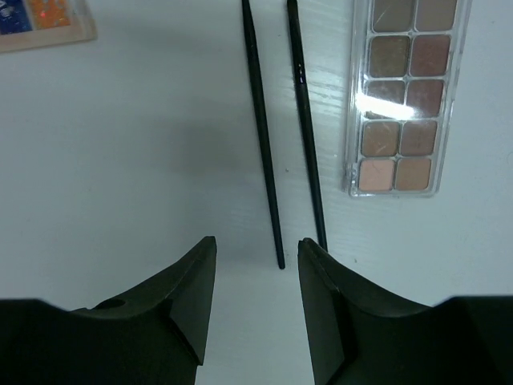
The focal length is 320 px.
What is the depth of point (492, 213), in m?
0.195
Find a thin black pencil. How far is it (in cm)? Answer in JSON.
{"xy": [250, 36], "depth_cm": 15.7}
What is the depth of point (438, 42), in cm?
15.6
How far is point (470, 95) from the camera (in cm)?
17.0
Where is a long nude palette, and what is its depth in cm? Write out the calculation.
Location: (409, 40)
Edges: (351, 94), (452, 100)
Span in the image = sqrt((452 - 351)^2 + (100 - 94)^2) = 101 px
Real span ≈ 5.4 cm
Distance from the camera = focal length * real span / span in the image = 320 * 5.4 / 101 = 17.1 cm
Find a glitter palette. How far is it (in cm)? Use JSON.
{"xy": [30, 23], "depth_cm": 15.5}
